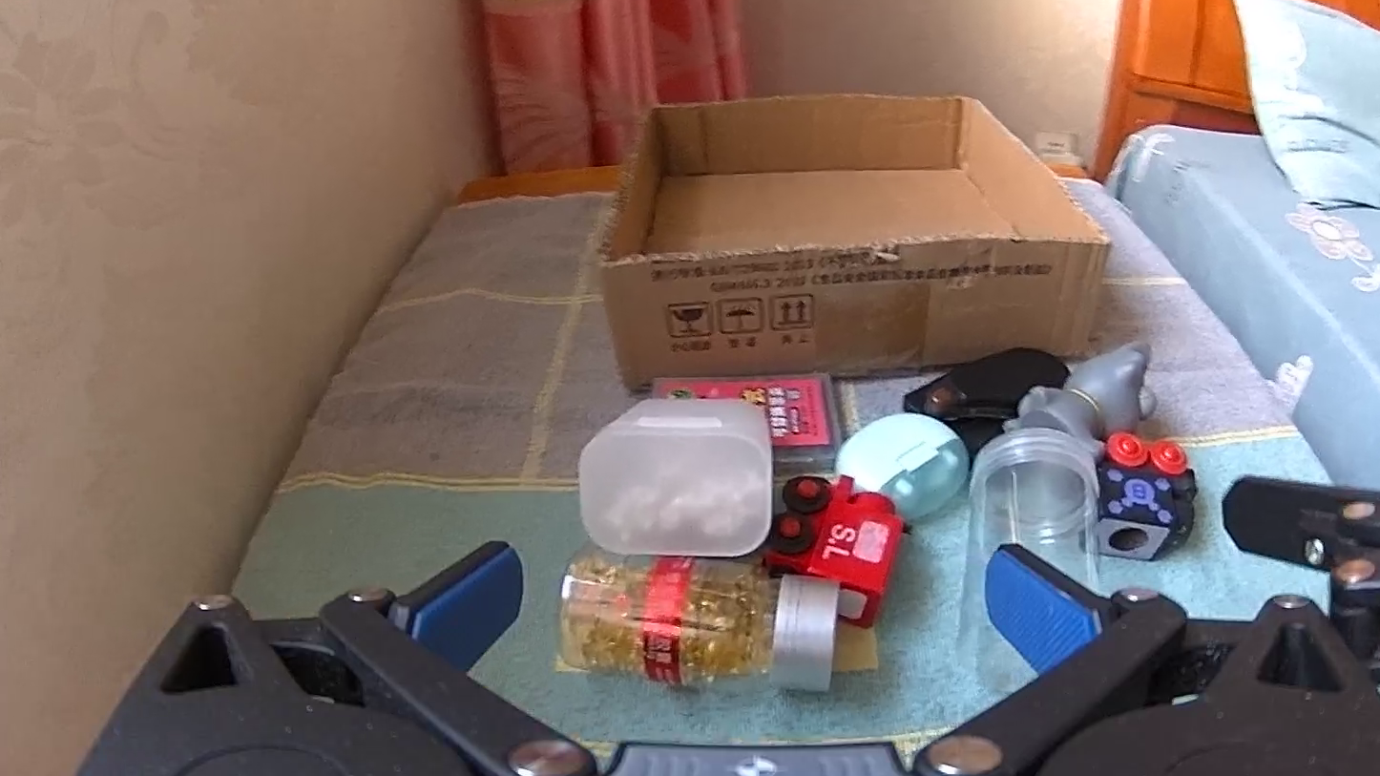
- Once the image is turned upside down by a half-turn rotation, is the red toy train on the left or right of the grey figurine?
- right
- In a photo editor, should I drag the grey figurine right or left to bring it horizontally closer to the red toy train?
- left
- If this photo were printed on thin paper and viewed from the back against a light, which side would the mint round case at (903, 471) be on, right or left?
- left
